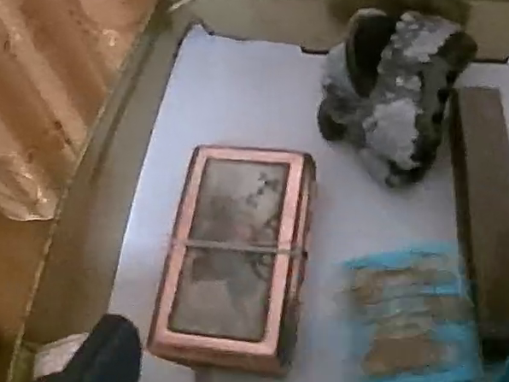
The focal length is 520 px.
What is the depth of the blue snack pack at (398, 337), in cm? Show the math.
Real span ≈ 3.1 cm
Opposite edges: (349, 345), (475, 325)
Span in pixels = sqrt((475 - 349)^2 + (345 - 325)^2) = 128 px
Depth = focal length * real span / span in pixels = 520 * 3.1 / 128 = 12.6 cm
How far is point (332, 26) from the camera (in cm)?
21.2
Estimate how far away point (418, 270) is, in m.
0.131
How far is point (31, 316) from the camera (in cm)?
11.5
